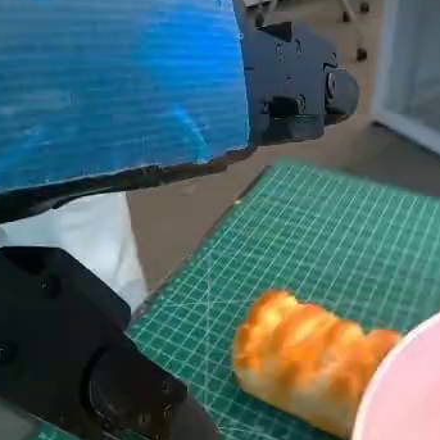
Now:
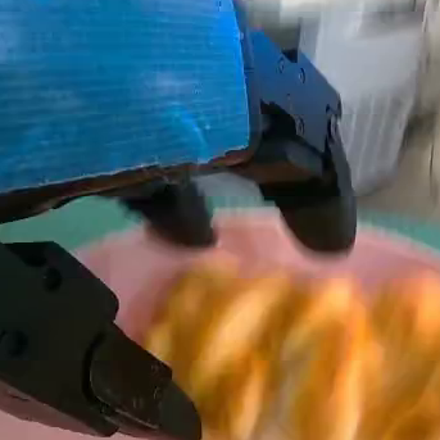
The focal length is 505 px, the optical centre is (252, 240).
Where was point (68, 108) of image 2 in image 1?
on the gripper
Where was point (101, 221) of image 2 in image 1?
[385, 241]
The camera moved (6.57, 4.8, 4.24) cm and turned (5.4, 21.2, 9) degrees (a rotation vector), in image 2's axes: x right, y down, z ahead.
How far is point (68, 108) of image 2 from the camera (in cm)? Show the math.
In image 1: it moves with the camera, so can't triangulate
Depth: about 6.0 cm
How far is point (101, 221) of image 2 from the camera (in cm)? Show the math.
In image 1: (385, 241)
Lens distortion: small
With the camera's turn undone = (385, 241) rotated by (-5.4, -21.2, -9) degrees = (198, 283)
Shift in x = 198 - 101 = 97 px
Pixels from centre = 198 - 252 = -54 px
Depth = (focal length * move right - pixels from centre * move ahead) / shift = (505 * 6.57 - (-54) * 4.24) / 97 = (3317.85 - (-228.96)) / 97 = 3546.81 / 97 = 36.6 cm
